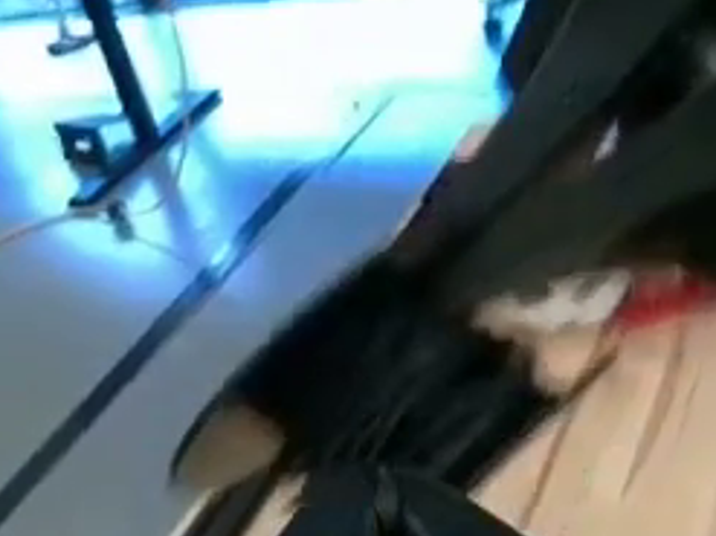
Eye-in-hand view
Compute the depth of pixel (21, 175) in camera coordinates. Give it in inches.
125.4

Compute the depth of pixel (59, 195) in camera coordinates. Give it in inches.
117.3

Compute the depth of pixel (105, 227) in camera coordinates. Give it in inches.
107.5

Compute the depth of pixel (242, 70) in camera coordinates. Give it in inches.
138.4

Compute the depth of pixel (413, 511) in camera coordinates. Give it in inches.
3.5

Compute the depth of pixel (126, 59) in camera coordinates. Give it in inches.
116.7

